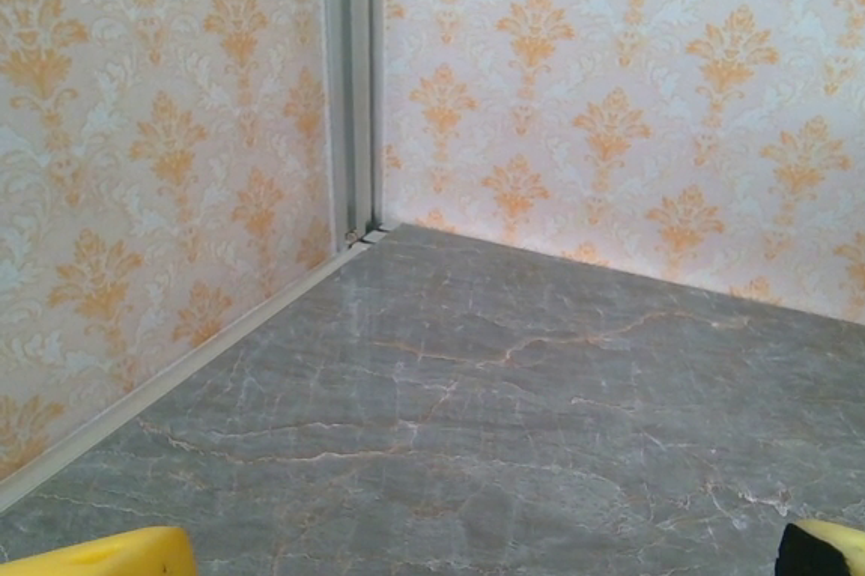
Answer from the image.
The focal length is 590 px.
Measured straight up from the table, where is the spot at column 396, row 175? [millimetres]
27 mm.
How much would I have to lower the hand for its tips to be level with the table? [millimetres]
117 mm.
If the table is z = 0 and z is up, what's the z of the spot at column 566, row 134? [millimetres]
87 mm.
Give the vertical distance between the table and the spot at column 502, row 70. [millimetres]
127 mm.
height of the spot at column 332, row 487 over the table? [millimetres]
0 mm.
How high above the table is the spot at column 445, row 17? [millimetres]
160 mm.
